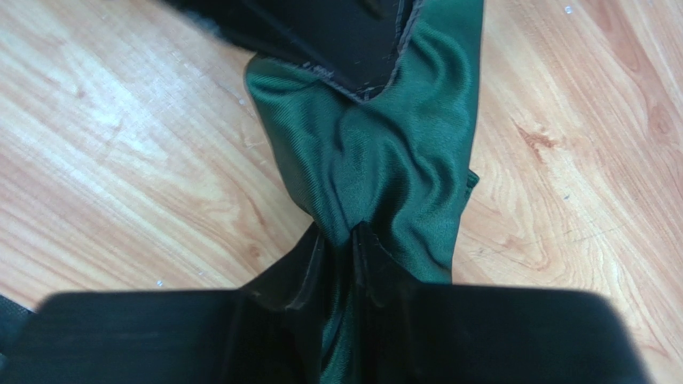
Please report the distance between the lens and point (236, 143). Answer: It's roughly 0.138 m from the lens.
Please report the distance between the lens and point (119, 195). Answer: It's roughly 0.133 m from the lens.
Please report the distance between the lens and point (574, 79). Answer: It's roughly 0.166 m from the lens.
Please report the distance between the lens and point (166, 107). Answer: It's roughly 0.130 m from the lens.
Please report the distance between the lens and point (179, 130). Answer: It's roughly 0.132 m from the lens.
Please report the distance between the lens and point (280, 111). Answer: It's roughly 0.124 m from the lens.
